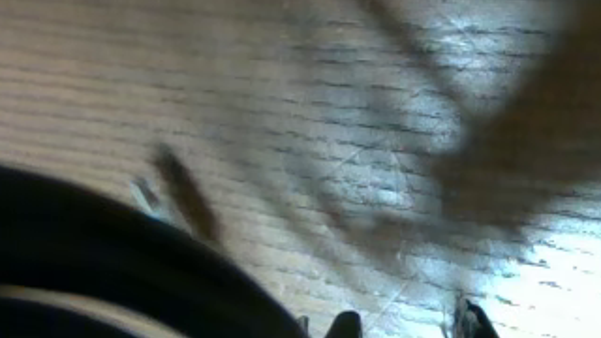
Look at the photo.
From the lens, the surface at 538,107 is about 9.0 cm away.
The vector from the surface at 81,106 to the surface at 6,23 has a length of 2.3 cm.
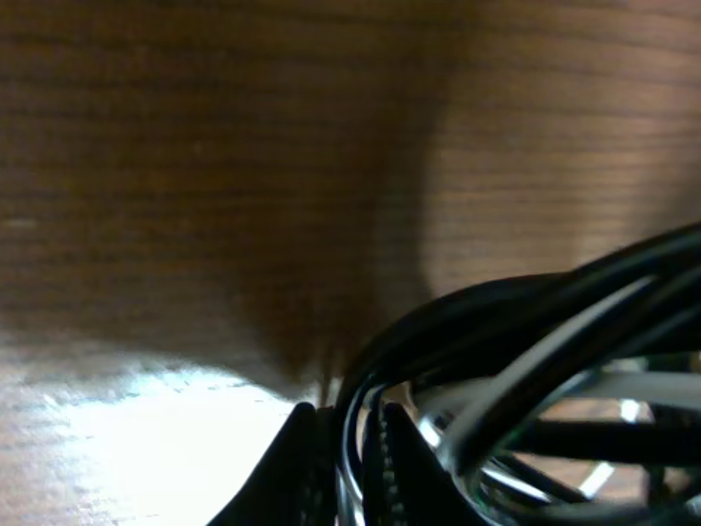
From the lens, the surface at 254,174 is about 7.9 cm away.
The vector from the surface at 138,250 to the surface at 263,443 has a length of 5.2 cm.
